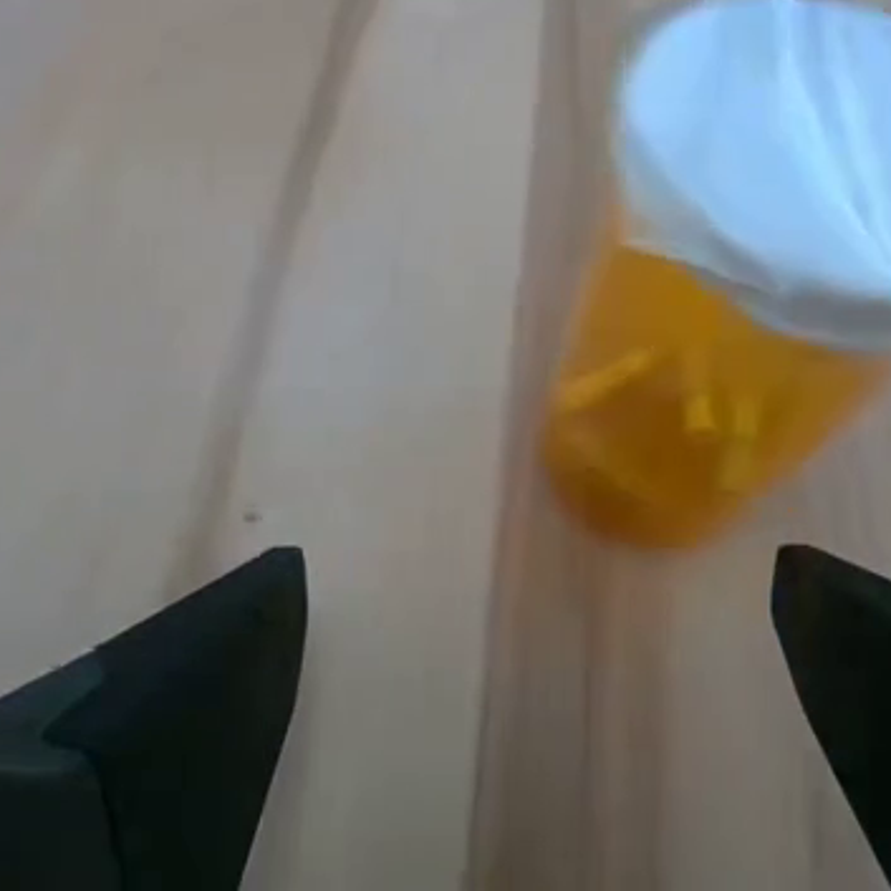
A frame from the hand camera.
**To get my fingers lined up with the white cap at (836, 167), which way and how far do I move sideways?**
right by 2.8cm

